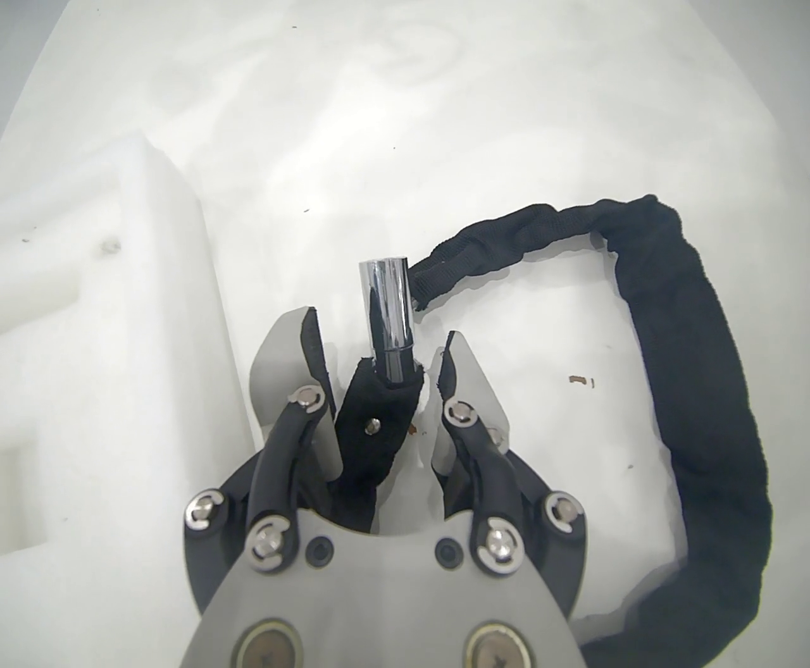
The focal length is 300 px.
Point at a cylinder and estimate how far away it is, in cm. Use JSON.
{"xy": [386, 293], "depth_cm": 11.6}
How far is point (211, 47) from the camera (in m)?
0.220
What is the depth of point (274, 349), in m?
0.094
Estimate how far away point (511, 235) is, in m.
0.144
